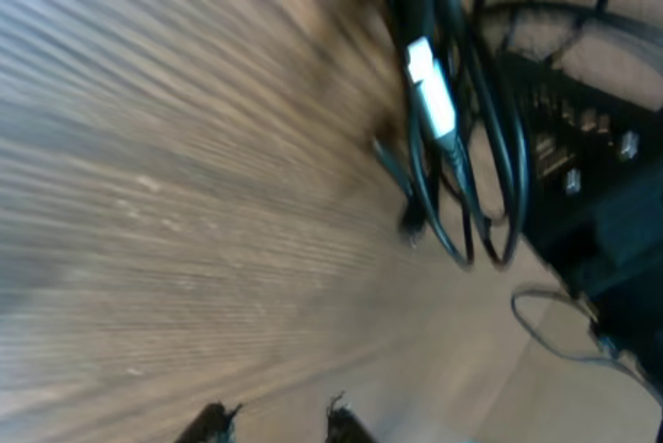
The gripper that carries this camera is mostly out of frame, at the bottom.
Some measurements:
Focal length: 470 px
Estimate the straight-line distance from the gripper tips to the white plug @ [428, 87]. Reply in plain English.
The distance from the fingertips to the white plug @ [428, 87] is 158mm.
